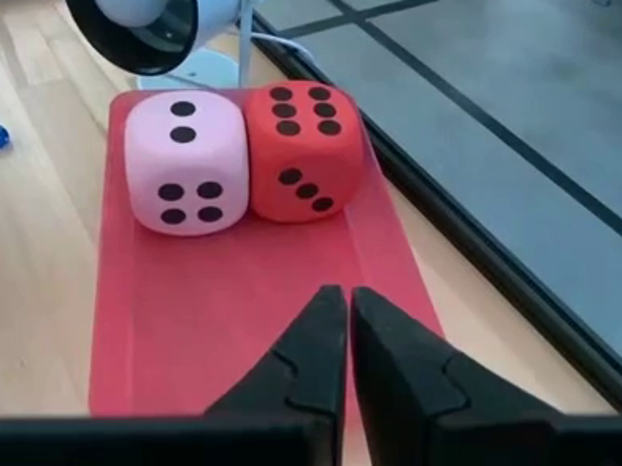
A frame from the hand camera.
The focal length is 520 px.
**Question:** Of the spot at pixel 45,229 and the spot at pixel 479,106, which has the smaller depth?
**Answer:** the spot at pixel 45,229

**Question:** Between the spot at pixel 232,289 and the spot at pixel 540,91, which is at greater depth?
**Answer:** the spot at pixel 540,91

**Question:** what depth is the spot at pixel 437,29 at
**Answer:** 2.32 m

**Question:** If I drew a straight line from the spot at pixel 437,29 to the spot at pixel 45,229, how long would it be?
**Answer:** 2.29 m

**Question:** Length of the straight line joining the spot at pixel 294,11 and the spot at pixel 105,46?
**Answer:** 2.04 m

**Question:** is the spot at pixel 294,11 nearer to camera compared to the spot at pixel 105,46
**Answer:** no

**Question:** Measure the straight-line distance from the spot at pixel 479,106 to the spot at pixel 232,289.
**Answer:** 1.87 m

